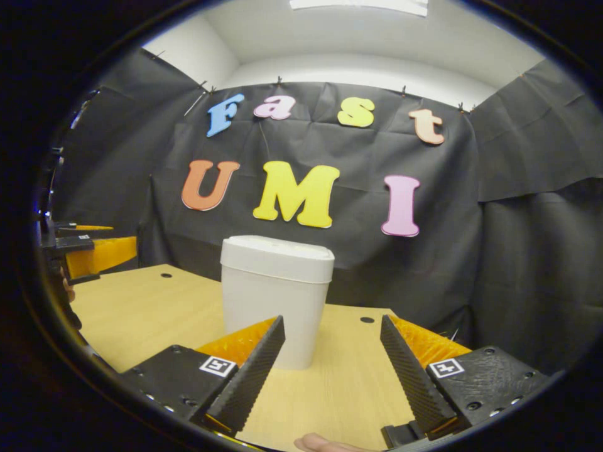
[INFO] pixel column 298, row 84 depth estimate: 948 mm.
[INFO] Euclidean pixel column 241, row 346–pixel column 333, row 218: 754 mm.
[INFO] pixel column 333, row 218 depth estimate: 825 mm.
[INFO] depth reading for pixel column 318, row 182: 845 mm.
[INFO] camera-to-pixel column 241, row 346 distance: 101 mm.
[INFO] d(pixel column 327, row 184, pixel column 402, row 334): 787 mm.
